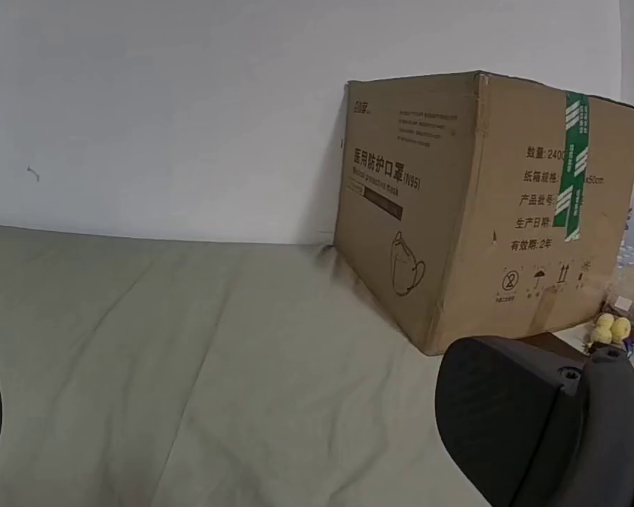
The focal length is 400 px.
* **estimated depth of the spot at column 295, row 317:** 31.7 in.
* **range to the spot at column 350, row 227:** 43.8 in.
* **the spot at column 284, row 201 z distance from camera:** 46.3 in.
